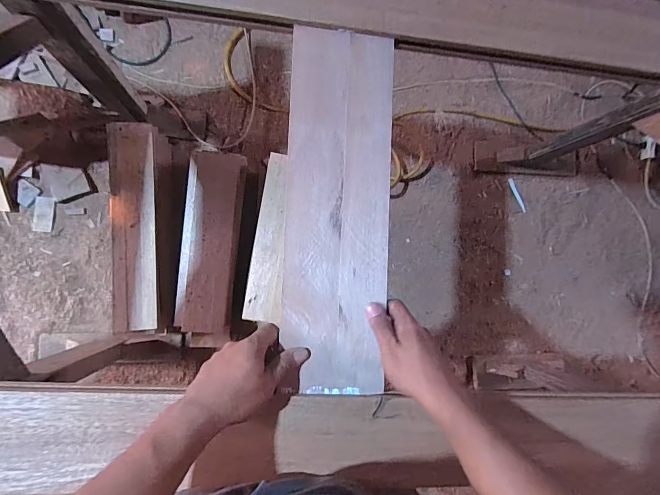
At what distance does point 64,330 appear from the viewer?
3.703 ft

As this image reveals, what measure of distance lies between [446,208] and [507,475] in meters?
1.063

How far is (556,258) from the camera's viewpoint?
1391mm

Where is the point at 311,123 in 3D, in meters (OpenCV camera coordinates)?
(-0.024, -0.159, 0.477)

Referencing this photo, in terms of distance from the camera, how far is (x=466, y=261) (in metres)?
1.342

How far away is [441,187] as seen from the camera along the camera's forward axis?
1.318 meters

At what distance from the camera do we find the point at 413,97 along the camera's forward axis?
1.271 m

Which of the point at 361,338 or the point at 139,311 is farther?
the point at 139,311

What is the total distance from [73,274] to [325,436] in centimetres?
103.3

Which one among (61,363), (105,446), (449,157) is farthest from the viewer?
(449,157)

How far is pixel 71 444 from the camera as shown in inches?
16.32

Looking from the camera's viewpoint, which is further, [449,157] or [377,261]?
[449,157]

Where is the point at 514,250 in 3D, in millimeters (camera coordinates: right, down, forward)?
(685, 10, 1381)

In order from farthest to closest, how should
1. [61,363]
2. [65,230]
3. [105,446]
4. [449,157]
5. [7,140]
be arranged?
[449,157], [65,230], [7,140], [61,363], [105,446]

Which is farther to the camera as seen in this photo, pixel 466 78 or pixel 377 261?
pixel 466 78

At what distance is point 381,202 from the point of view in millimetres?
489

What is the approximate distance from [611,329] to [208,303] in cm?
149.2

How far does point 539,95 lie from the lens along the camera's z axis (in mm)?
1348

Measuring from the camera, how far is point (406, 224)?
51.84 inches

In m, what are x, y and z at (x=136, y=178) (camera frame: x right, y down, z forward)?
(-0.515, -0.183, 0.992)

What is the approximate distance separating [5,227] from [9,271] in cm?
13.0

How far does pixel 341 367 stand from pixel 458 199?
1.018 m

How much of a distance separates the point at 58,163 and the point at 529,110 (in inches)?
61.33
